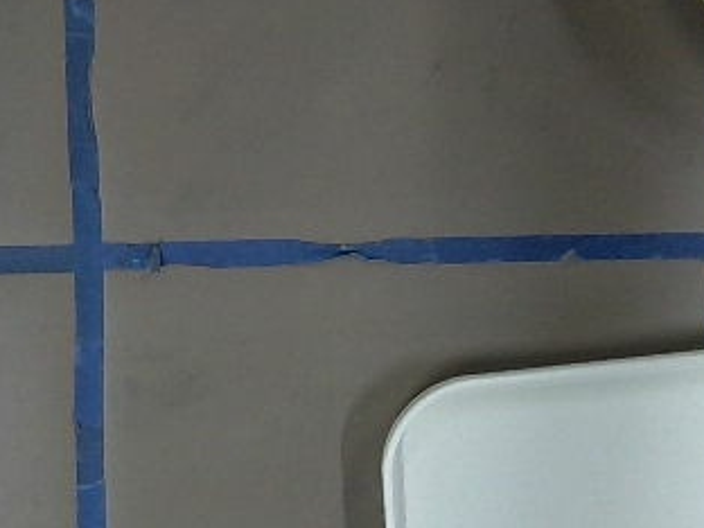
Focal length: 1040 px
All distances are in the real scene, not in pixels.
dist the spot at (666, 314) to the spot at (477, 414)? 8.1 centimeters.
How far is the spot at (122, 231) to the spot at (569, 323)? 17.0 centimeters.
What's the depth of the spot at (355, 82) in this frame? 36.7 centimeters.
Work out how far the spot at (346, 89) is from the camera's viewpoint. 36.7 centimeters.
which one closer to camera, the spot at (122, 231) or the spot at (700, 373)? The spot at (122, 231).
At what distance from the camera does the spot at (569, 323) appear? 40.2 centimeters.
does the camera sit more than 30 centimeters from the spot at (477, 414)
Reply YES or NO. YES.
